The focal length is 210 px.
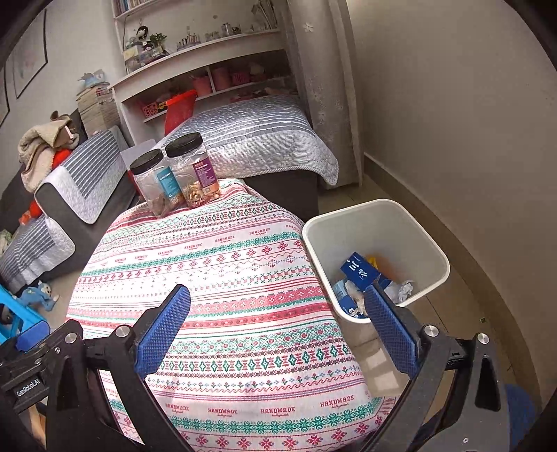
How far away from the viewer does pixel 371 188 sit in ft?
2.82

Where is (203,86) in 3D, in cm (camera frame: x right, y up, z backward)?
(-44.8, 84.2, -102.5)

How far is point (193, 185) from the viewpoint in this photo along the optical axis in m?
0.47

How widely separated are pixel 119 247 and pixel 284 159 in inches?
19.65

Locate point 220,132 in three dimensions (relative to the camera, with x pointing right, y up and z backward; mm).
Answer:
(-165, 266, -548)

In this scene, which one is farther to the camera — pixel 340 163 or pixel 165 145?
pixel 340 163

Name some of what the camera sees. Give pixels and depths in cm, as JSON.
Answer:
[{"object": "dark blue box", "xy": [358, 271], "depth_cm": 44.4}, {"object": "white trash bin", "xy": [428, 239], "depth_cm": 32.4}]

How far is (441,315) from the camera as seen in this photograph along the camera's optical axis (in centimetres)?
43.1

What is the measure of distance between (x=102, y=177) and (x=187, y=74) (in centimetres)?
78.7

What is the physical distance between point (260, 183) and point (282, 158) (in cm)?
9.9

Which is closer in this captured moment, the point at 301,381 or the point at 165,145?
the point at 301,381

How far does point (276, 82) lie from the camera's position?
1.13 metres

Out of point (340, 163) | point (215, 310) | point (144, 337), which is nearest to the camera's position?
point (144, 337)

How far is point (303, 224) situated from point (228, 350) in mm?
314

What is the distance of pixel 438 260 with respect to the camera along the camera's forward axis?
0.984 ft

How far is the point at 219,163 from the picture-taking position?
54.3 cm

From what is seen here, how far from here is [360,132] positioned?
68.9 centimetres

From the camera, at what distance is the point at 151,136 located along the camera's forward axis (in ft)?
3.64
